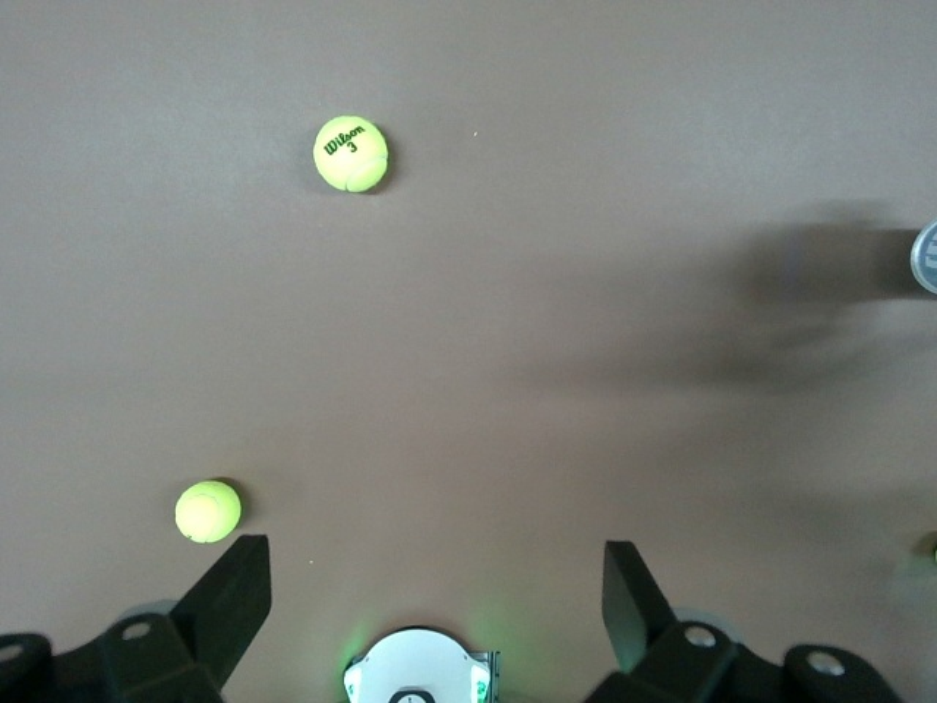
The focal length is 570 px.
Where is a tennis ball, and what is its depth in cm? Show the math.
Pixel: (349, 153)
Edges: (350, 116), (350, 191)
Span in the image = 191 − 116 = 75 px
True span ≈ 6.6 cm
Distance = focal length × true span ÷ span in the image = 570 × 6.6 ÷ 75 = 50.2 cm
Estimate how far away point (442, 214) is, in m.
0.589
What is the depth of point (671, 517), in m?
0.696
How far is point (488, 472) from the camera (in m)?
0.670
